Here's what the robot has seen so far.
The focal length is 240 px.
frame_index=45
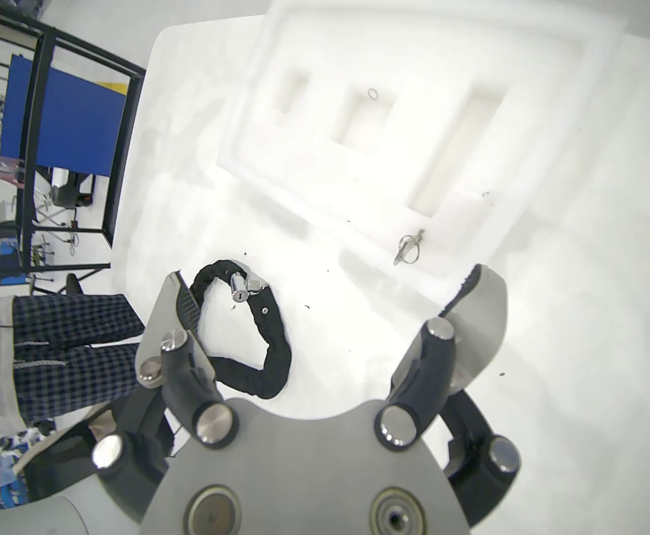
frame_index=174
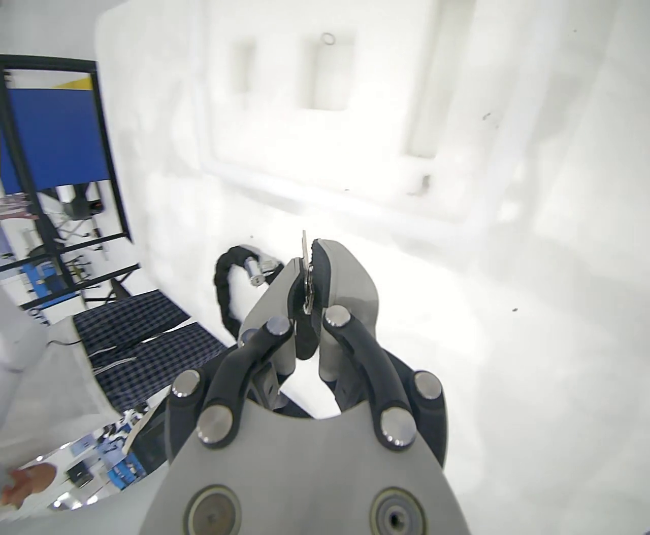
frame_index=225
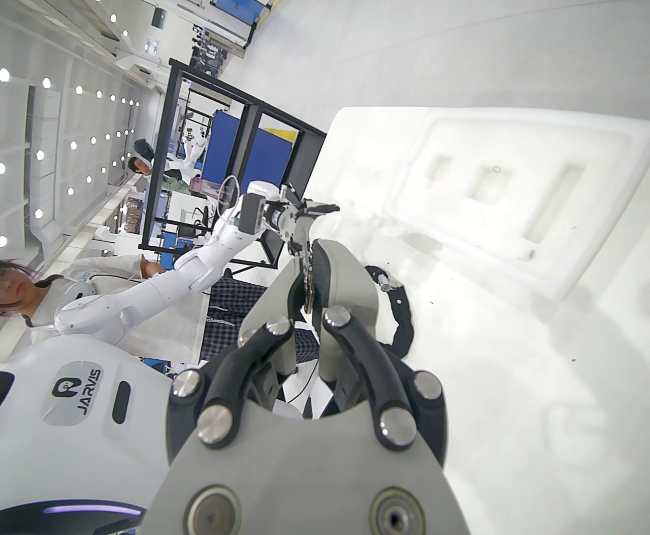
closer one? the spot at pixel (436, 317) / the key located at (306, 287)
key located at (306, 287)
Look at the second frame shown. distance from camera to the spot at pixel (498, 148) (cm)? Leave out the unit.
13.7
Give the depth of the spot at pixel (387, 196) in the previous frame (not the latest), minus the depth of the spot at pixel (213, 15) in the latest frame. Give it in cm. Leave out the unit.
-415.7
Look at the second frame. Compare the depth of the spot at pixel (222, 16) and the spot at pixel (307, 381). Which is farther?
spot at pixel (307, 381)
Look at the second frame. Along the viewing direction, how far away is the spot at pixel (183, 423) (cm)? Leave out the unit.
6.0
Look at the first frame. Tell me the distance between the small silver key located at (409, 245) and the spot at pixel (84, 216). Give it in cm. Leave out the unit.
360.5
